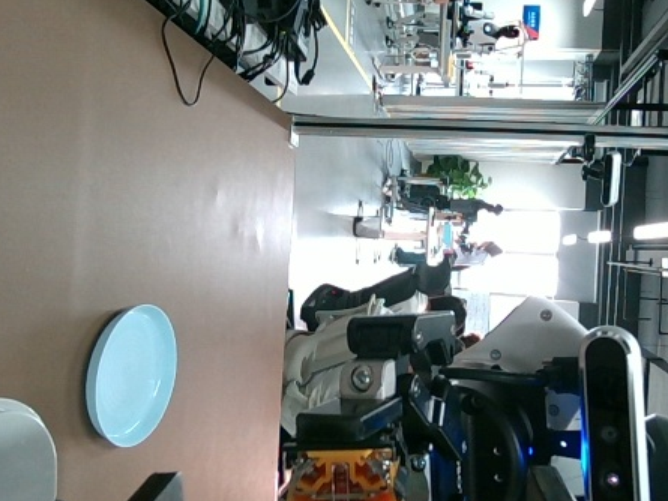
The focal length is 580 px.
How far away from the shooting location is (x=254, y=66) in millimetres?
1234

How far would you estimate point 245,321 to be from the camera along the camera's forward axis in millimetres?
1176

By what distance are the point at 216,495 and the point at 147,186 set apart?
0.581m

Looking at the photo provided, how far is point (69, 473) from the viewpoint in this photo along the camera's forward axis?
2.259 feet

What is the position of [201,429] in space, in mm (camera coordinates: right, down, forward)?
(-222, 304, 1006)

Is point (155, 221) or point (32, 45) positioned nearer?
point (32, 45)

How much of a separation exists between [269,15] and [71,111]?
1.972 feet

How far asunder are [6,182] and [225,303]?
533 mm

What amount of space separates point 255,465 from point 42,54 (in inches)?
35.90

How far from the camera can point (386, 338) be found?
0.259 metres

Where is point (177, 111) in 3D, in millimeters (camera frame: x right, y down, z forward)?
(-233, -209, 908)

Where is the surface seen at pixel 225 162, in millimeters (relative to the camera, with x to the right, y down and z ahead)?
(-192, -158, 1077)

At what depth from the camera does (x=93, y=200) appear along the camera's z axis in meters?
0.722

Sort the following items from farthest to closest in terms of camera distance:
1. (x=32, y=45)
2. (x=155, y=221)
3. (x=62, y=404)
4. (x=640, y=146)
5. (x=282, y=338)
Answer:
(x=282, y=338) > (x=640, y=146) > (x=155, y=221) > (x=62, y=404) > (x=32, y=45)

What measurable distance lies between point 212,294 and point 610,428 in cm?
82.9

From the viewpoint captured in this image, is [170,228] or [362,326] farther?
[170,228]

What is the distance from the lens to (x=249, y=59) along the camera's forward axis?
1203mm

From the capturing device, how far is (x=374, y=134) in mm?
1430

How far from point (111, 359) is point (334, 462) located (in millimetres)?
581

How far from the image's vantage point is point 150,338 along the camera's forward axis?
2.639 ft

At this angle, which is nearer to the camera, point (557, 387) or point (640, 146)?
point (557, 387)

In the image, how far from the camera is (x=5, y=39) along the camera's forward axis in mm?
591

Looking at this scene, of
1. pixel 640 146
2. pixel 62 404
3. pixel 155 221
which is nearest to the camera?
pixel 62 404
